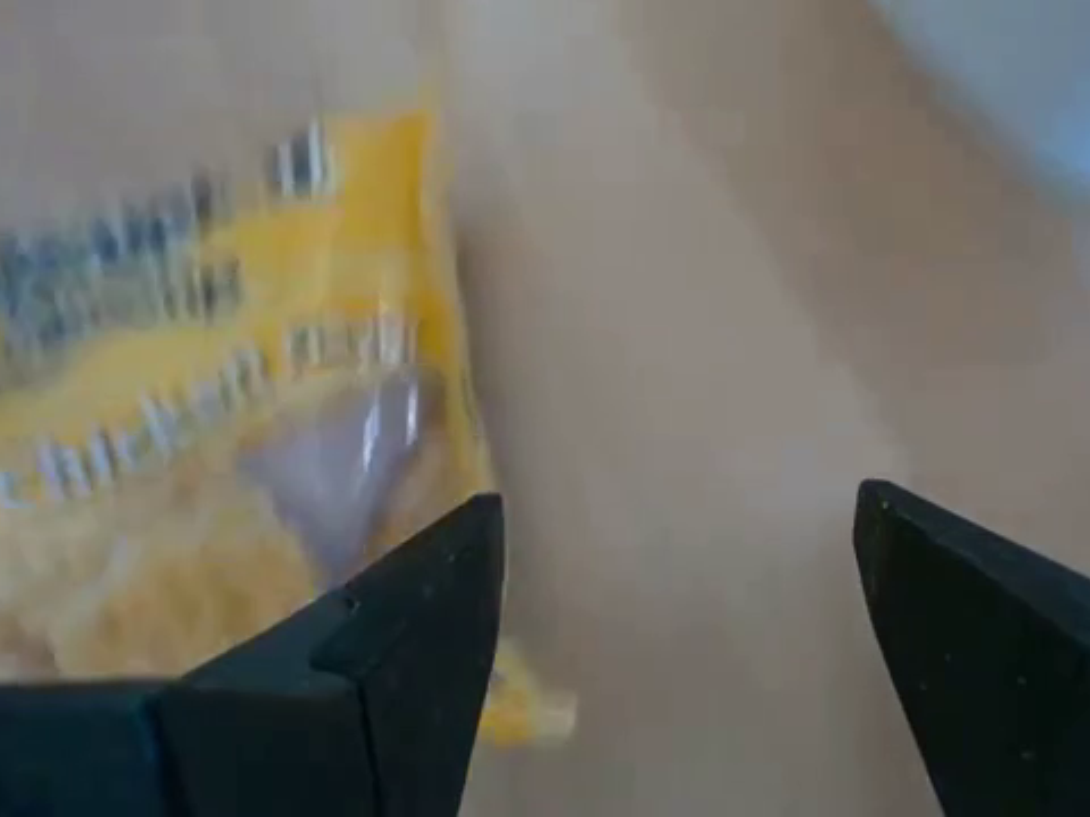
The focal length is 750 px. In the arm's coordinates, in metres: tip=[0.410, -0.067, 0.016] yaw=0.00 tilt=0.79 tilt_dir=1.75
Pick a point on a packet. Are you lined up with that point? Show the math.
Packet: pixel (171, 432)
Spot straight below the gripper: (681, 566)
Error right in the image ≈ -0.103 m
Error up in the image ≈ 0.029 m
Image right, in the arm's axes = (cos(yaw), sin(yaw)) = (cos(0.00), sin(0.00)) = (1.000, 0.000)
Image up, in the arm's axes = (-sin(yaw), cos(yaw)) = (0.000, 1.000)
Move = error right × image right + error up × image up = -0.103 × (1.000, 0.000) + 0.029 × (0.000, 1.000) = (-0.103, 0.029) m
Target = tip + move = (0.410, -0.067) + (-0.103, 0.029) = (0.307, -0.038) m
Distance to move = √((-0.103)² + 0.029²) = 0.107 m
Lined up (within 0.02 m)? 0.107 ≥ 0.02, so no
